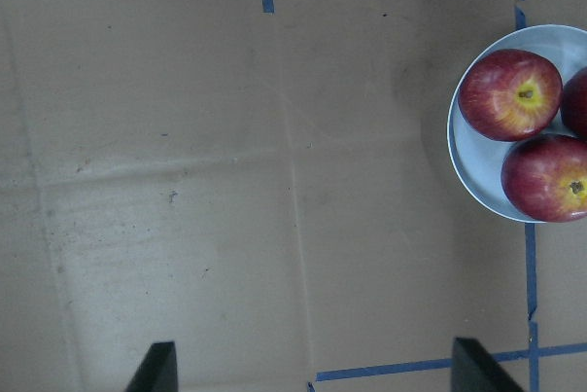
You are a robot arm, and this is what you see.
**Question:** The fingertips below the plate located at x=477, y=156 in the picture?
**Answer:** yes

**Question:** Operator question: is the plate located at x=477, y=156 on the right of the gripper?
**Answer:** yes

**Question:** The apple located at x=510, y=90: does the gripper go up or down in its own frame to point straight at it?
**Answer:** up

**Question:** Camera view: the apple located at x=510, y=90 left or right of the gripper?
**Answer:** right

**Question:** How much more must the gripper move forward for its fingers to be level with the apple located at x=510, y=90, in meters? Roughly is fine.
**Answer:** approximately 0.22 meters

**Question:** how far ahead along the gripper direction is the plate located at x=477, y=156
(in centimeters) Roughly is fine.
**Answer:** approximately 28 centimeters

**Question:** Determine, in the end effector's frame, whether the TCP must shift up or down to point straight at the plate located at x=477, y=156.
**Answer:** up

